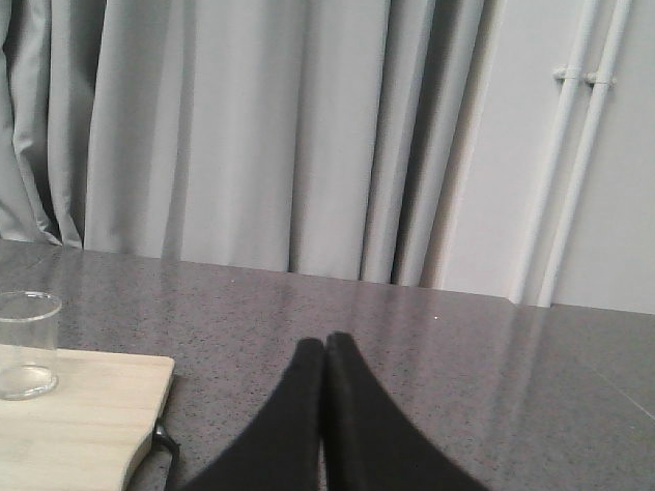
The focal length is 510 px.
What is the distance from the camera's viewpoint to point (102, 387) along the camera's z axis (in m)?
0.382

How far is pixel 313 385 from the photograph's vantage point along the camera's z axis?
91 mm

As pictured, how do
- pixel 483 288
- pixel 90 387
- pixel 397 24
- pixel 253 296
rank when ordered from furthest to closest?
1. pixel 483 288
2. pixel 397 24
3. pixel 253 296
4. pixel 90 387

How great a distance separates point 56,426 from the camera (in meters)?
0.334

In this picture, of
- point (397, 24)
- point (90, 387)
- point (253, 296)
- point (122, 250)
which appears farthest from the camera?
point (122, 250)

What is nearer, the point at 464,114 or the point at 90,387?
the point at 90,387

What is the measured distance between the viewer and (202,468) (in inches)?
13.55

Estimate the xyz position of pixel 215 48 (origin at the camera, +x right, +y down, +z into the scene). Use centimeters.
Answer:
(-15.9, -27.9, 71.7)

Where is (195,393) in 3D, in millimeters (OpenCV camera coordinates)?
(-110, 123, 427)

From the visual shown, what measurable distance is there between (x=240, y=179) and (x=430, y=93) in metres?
0.305

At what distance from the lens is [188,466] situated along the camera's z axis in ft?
1.126

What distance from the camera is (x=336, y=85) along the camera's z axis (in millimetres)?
722

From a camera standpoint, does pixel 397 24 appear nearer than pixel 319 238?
Yes

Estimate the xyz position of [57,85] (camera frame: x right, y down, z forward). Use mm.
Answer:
(-349, -207, 660)

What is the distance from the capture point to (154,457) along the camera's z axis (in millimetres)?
346

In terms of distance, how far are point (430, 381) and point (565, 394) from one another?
14.3 centimetres

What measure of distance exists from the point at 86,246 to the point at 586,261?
766 mm

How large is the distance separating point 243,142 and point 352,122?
16.0 cm

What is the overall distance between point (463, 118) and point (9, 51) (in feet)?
2.039

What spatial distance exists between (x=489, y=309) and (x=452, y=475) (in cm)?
72.3

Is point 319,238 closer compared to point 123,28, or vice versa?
point 123,28

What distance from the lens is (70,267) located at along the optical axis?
660 mm

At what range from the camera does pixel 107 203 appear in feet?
2.360
